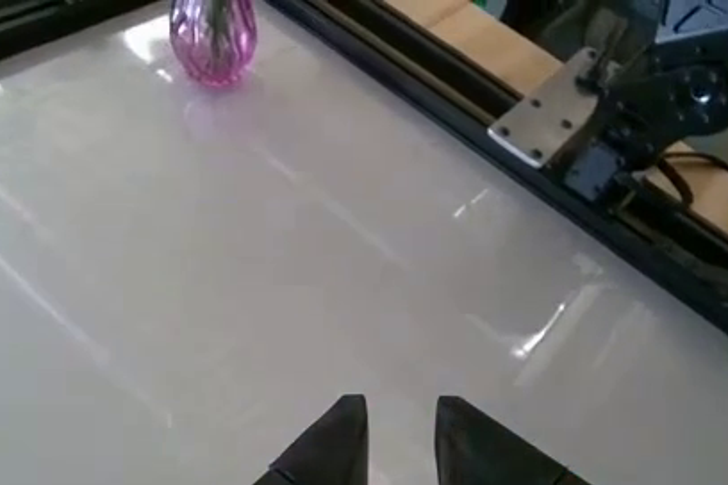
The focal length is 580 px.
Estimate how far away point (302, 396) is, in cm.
31.5
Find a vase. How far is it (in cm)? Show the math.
Position in the image: (215, 41)
Endpoints: (172, 43), (256, 43)
Apparent size = 256 − 172 = 84 px
True size ≈ 5.9 cm
Depth = focal length × true size ÷ apparent size = 580 × 5.9 ÷ 84 = 40.7 cm
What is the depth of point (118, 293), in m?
0.324
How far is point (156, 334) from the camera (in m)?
0.316
